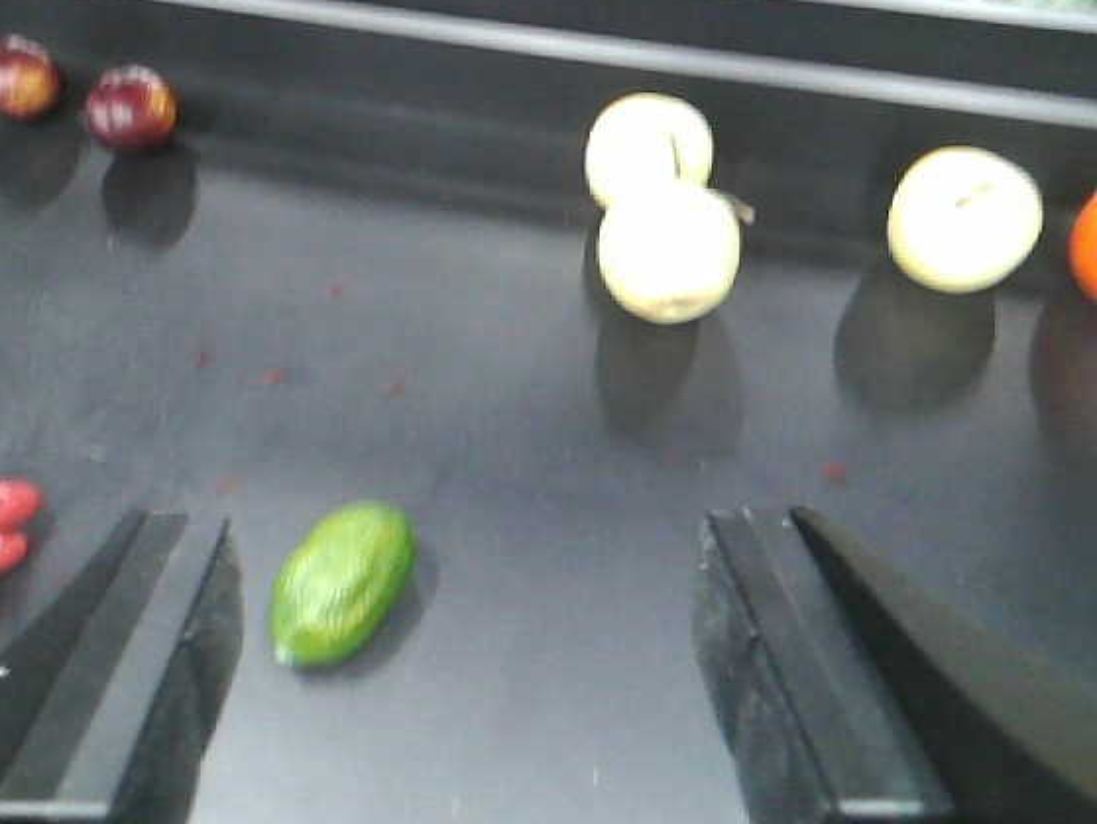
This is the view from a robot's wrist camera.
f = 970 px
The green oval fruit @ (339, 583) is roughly 5.1cm across.
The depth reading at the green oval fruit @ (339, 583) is 44.1cm.
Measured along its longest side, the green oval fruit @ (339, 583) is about 8.3cm.
